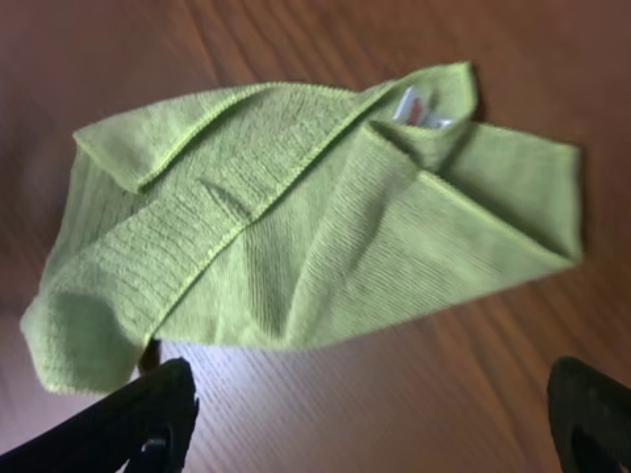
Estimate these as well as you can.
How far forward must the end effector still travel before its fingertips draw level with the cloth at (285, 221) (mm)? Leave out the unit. 151
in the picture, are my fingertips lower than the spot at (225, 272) yes
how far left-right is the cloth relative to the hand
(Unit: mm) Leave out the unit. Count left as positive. 46
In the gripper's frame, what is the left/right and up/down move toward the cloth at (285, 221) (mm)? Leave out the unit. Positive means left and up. 46, -22
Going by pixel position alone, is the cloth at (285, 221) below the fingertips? no
